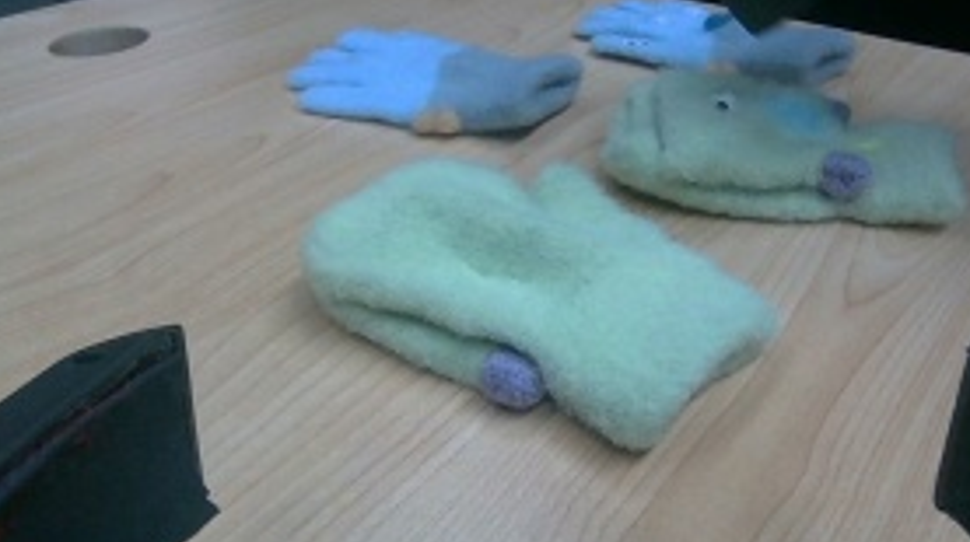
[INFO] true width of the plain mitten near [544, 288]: 4.2 in.
